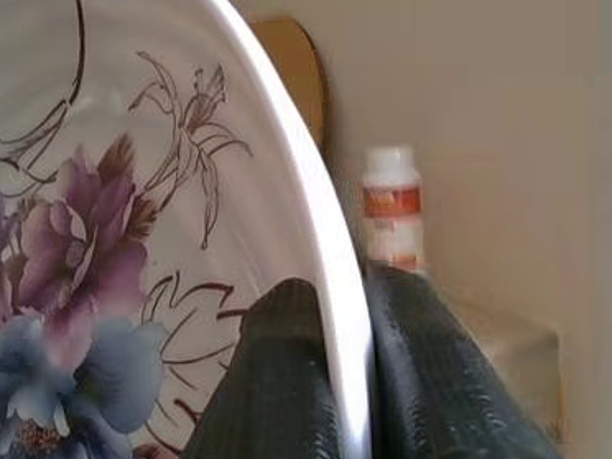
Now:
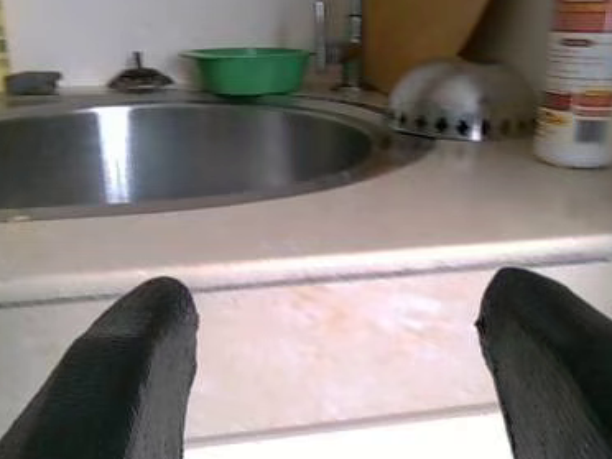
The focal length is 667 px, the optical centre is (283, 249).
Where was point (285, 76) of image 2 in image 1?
hidden
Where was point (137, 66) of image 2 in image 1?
hidden
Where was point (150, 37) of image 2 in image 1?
hidden
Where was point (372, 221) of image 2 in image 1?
hidden
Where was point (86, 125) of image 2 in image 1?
out of view
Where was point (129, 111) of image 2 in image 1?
hidden
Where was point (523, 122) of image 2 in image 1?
hidden
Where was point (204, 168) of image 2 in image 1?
hidden
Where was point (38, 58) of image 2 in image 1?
out of view
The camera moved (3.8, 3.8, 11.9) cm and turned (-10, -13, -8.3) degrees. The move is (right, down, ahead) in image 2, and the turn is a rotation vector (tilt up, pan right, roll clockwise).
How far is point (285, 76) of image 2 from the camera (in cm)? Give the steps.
Match in image 1: hidden, so can't triangulate
Depth: about 71.6 cm
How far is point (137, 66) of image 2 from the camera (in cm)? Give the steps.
Match in image 1: hidden, so can't triangulate
Depth: about 77.0 cm
